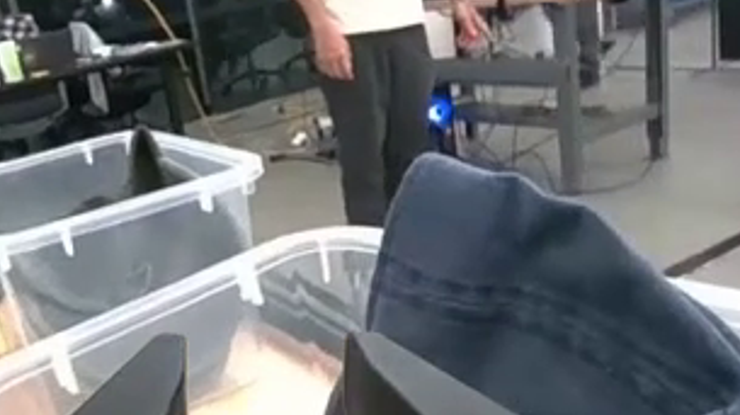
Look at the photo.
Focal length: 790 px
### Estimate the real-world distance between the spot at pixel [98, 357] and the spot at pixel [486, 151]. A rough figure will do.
12 ft

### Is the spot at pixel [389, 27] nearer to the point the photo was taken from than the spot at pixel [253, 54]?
yes

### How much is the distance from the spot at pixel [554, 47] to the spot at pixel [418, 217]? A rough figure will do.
11 ft

